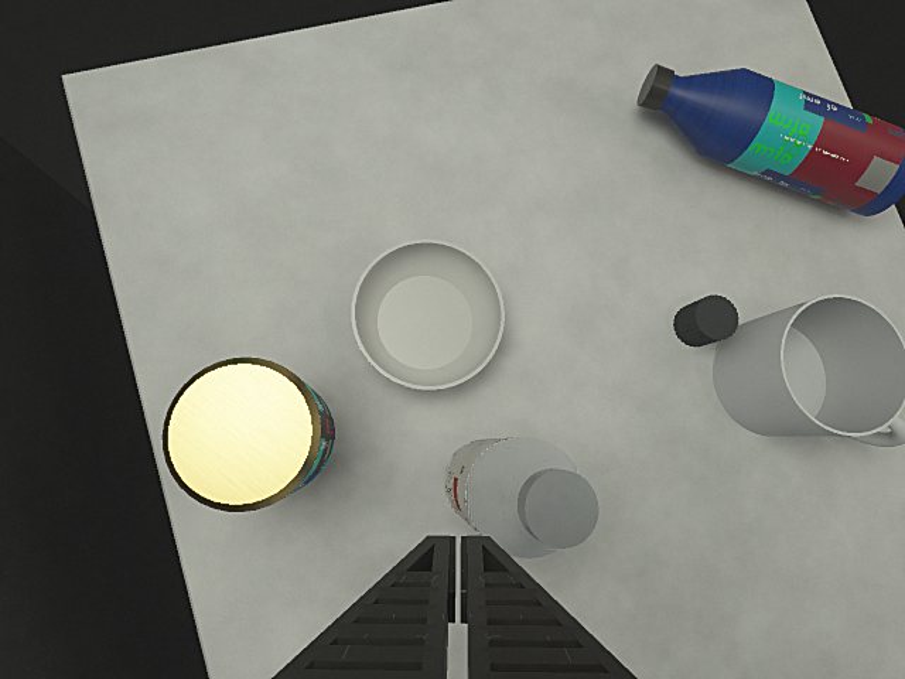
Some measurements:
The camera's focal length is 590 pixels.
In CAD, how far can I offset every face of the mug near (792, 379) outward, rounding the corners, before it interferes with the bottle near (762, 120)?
Approx. 9.4 cm.
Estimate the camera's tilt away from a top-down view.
Approx. 12°.
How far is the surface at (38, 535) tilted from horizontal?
Approx. 90°.
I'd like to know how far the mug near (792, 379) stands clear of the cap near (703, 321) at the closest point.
Approx. 0.7 cm.
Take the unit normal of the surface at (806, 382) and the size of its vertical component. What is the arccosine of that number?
Approx. 0°.
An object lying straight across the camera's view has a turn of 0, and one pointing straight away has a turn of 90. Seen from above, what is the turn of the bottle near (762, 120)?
Approx. 18°.
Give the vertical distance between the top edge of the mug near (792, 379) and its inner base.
Approx. 7.0 cm.
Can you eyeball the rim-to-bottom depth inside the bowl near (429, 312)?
Approx. 2.9 cm.
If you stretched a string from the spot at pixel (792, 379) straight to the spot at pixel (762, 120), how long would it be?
Approx. 18.6 cm.
